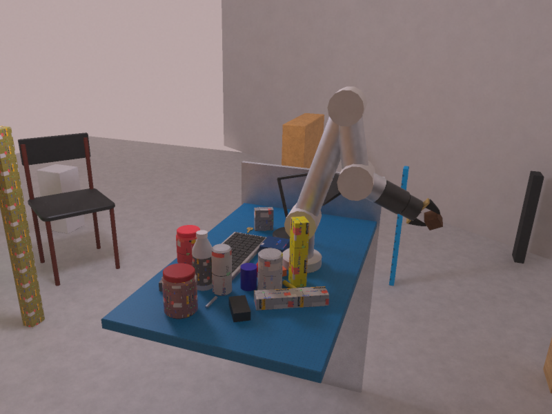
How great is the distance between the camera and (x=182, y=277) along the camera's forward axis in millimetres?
1099

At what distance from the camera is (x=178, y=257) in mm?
1391

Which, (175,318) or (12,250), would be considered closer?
(175,318)

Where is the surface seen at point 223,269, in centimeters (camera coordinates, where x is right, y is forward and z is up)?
(-13.7, 121.0, -16.4)

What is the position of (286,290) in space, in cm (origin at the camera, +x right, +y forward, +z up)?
(2.8, 121.0, -22.0)

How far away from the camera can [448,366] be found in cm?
223.8

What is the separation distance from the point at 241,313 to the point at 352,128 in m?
0.55

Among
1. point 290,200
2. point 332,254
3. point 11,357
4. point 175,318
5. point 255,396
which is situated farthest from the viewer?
point 11,357

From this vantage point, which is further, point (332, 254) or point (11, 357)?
point (11, 357)

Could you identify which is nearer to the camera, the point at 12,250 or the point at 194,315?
the point at 194,315

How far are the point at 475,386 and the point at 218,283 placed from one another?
5.003 feet

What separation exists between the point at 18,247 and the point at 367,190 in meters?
1.89

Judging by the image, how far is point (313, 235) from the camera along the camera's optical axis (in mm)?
1372

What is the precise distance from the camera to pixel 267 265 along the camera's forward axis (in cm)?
119.7

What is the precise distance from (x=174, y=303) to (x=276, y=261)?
275mm

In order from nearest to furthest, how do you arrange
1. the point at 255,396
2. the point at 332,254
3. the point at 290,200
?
the point at 332,254
the point at 290,200
the point at 255,396

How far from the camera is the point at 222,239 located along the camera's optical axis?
1590 mm

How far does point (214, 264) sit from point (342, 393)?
3.856 feet

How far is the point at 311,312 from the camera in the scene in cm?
117.9

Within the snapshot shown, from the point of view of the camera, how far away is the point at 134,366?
218.6cm

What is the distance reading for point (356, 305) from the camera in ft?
6.31

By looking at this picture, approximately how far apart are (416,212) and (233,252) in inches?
22.50

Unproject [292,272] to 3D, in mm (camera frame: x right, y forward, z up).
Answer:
(47, 1279, -181)
